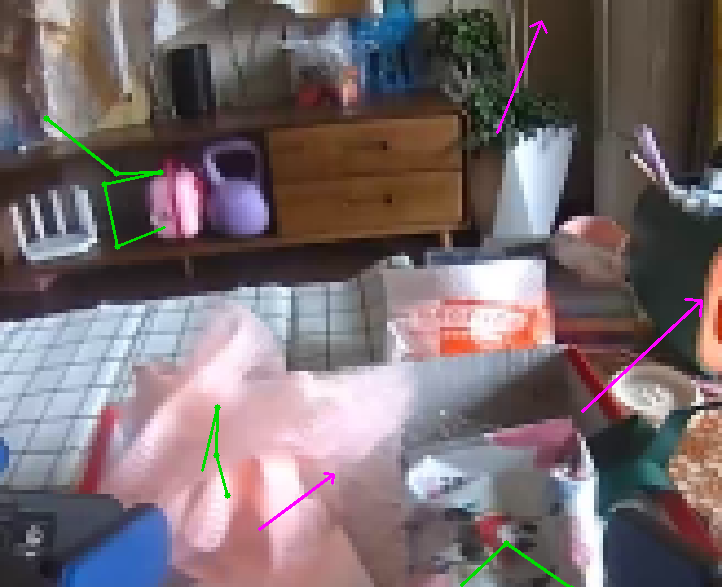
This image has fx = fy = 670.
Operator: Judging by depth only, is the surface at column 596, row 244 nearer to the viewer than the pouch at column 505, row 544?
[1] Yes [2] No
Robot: 2
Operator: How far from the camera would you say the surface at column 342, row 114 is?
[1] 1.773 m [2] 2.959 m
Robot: 1
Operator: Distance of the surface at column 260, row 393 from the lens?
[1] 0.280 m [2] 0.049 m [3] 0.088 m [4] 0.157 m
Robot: 1
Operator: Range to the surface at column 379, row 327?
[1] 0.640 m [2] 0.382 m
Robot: 1
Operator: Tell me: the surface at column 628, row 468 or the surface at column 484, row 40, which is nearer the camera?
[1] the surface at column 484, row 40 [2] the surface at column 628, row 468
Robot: 2
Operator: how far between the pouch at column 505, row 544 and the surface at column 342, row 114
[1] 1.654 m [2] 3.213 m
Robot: 1
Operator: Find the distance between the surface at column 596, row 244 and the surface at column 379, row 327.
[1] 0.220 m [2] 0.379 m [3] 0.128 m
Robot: 1
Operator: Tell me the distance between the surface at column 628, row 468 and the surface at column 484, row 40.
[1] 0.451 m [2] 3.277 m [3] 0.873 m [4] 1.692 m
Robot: 4
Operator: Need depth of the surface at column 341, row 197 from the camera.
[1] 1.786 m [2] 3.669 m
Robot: 1
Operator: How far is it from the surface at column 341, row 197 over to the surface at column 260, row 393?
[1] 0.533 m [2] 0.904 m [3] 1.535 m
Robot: 3
